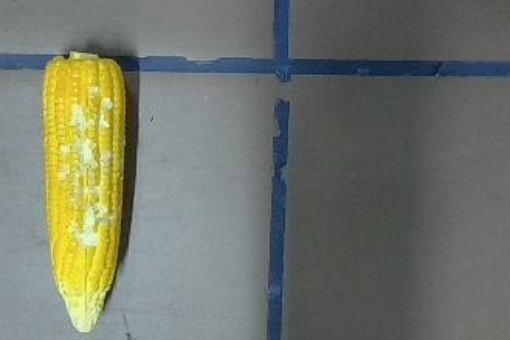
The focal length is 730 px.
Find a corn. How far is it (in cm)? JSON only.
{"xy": [84, 100], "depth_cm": 43.2}
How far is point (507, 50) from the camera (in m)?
0.473
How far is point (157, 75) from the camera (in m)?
0.479
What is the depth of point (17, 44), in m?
0.475
